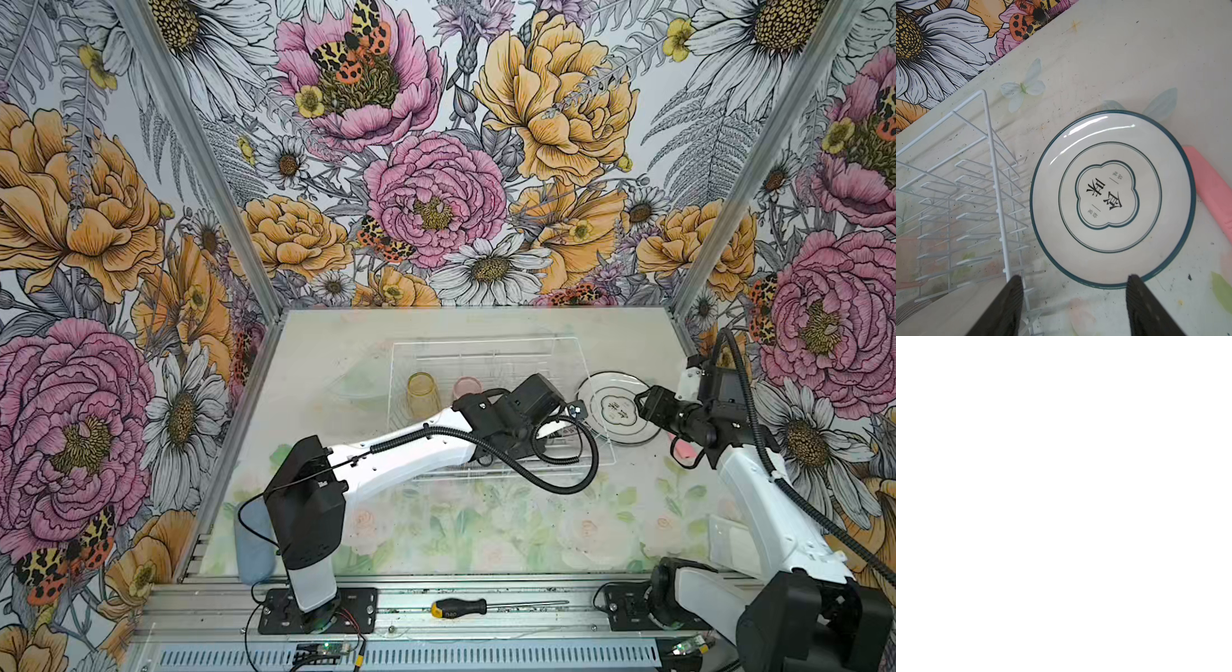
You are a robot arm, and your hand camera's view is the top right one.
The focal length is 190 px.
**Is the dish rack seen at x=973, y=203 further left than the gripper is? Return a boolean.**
true

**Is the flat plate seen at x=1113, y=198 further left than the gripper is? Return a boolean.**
false

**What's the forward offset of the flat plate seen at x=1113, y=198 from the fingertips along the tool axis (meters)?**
0.136m

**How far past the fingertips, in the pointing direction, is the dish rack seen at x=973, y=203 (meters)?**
0.241m

